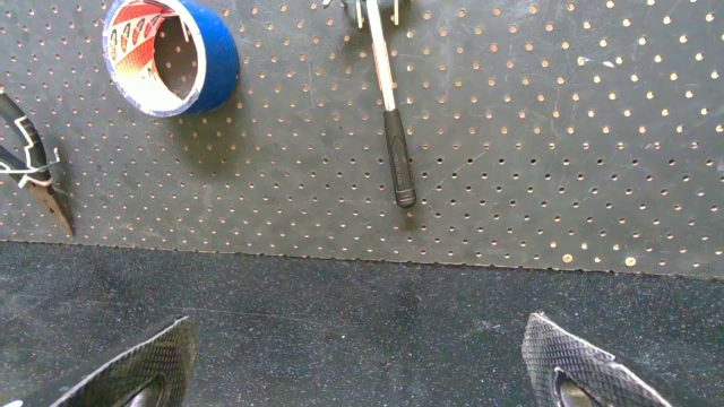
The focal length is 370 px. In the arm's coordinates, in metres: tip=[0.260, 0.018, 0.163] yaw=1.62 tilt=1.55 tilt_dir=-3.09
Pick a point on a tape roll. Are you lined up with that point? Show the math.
Tape roll: pixel (170, 53)
Spot straight below the gripper: below the image
Error right in the image ≈ -0.172 m
Error up in the image ≈ 0.276 m
Image right, in the arm's axes = (cos(yaw), sin(yaw)) = (cos(1.62), sin(1.62)) = (-0.049, 0.999)
Image up, in the arm's axes = (-sin(yaw), cos(yaw)) = (-0.999, -0.049)
Move = error right × image right + error up × image up = -0.172 × (-0.049, 0.999) + 0.276 × (-0.999, -0.049) = (-0.267, -0.185) m
Target = tip + move = (0.260, 0.018) + (-0.267, -0.185) = (-0.007, -0.167) m
Length of the move = √((-0.267)² + (-0.185)²) = 0.325 m
Lined up (within 0.02 m)? 0.325 ≥ 0.02, so no
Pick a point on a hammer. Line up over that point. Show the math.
Hammer: pixel (388, 102)
Spot straight below the gripper: below the image
Error right in the image ≈ 0.018 m
Error up in the image ≈ 0.232 m
Image right, in the arm's axes = (cos(yaw), sin(yaw)) = (cos(1.62), sin(1.62)) = (-0.049, 0.999)
Image up, in the arm's axes = (-sin(yaw), cos(yaw)) = (-0.999, -0.049)
Move = error right × image right + error up × image up = 0.018 × (-0.049, 0.999) + 0.232 × (-0.999, -0.049) = (-0.233, 0.007) m
Target = tip + move = (0.260, 0.018) + (-0.233, 0.007) = (0.027, 0.025) m
Length of the move = √((-0.233)² + 0.007²) = 0.233 m
Lined up before the move (within 0.02 m)? 0.233 ≥ 0.02, so no
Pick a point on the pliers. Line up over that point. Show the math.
Pliers: pixel (33, 158)
Spot straight below the gripper: below the image
Error right in the image ≈ -0.337 m
Error up in the image ≈ 0.267 m
Image right, in the arm's axes = (cos(yaw), sin(yaw)) = (cos(1.62), sin(1.62)) = (-0.049, 0.999)
Image up, in the arm's axes = (-sin(yaw), cos(yaw)) = (-0.999, -0.049)
Move = error right × image right + error up × image up = -0.337 × (-0.049, 0.999) + 0.267 × (-0.999, -0.049) = (-0.250, -0.350) m
Target = tip + move = (0.260, 0.018) + (-0.250, -0.350) = (0.010, -0.332) m
Length of the move = √((-0.250)² + (-0.350)²) = 0.430 m
Lined up before the move (within 0.02 m)? 0.430 ≥ 0.02, so no
